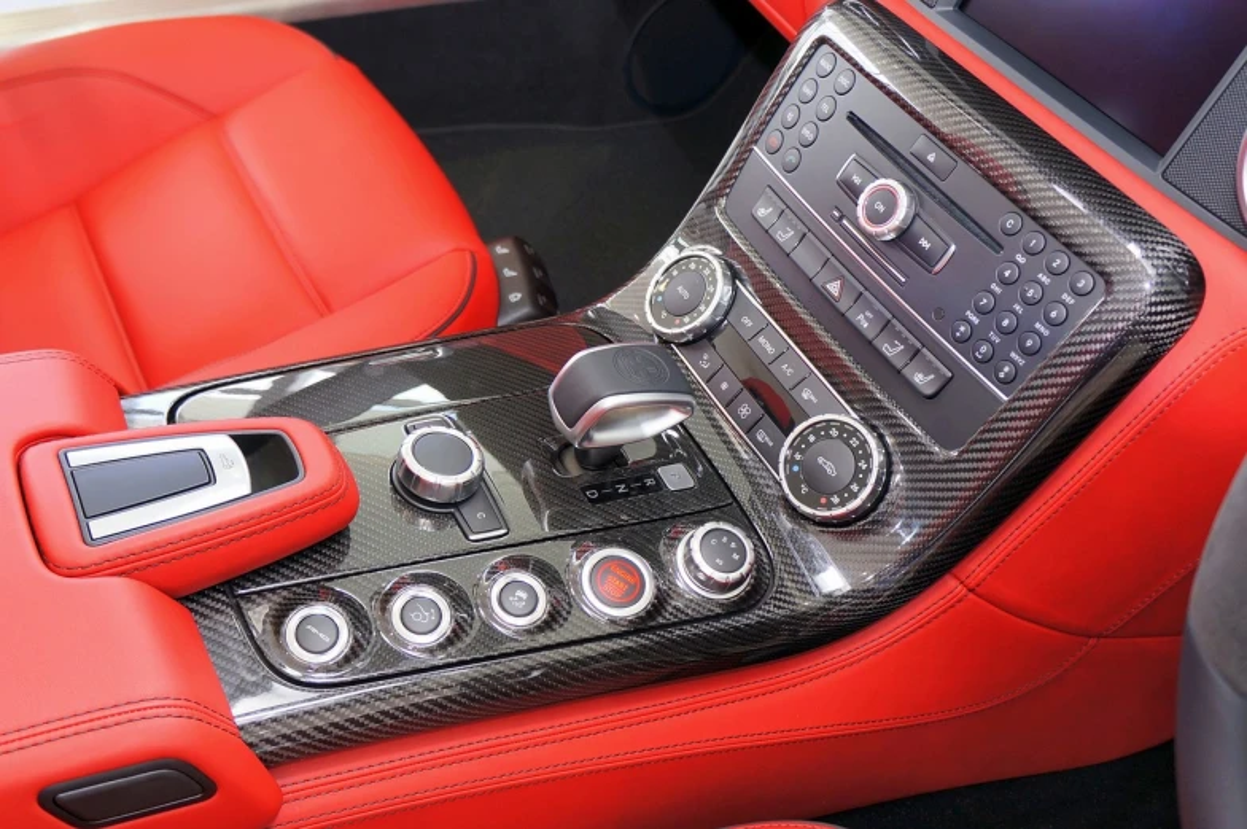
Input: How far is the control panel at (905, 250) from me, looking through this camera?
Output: 82.8 cm
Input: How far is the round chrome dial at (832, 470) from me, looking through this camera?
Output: 81.3 cm
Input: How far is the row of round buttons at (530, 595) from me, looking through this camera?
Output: 76.3 cm
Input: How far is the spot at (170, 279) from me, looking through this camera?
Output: 98.3 cm
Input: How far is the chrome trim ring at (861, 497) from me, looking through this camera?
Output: 80.4 cm
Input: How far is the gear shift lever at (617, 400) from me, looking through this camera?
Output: 78.6 cm
